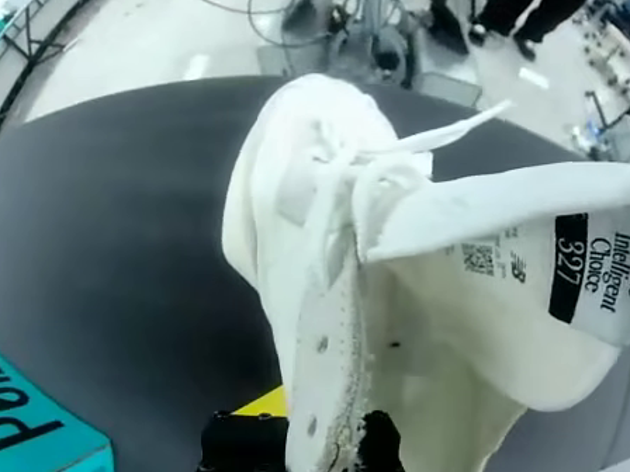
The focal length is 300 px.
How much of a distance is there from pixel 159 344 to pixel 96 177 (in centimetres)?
20.1

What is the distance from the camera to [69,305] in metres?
0.228

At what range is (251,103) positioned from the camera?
270mm

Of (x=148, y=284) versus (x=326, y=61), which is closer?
(x=148, y=284)

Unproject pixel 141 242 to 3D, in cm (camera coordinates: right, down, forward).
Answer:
(-15.9, 0.2, 24.0)

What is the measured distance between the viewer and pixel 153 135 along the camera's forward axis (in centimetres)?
26.8

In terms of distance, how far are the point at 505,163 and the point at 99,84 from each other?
2.074 m

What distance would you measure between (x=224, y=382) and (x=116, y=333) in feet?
0.385

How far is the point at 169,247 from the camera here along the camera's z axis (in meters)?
0.237

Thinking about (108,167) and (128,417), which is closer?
(128,417)

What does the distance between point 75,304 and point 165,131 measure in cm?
20.4

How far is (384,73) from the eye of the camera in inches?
38.06

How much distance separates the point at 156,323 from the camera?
0.725 feet

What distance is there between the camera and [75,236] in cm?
24.6

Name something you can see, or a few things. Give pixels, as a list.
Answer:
- tongue (529, 229)
- teal shoebox (7, 433)

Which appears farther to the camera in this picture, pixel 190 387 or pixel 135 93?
pixel 135 93

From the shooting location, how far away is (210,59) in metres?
1.279

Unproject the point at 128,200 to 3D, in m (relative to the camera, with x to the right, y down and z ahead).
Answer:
(-0.182, -0.041, 0.251)
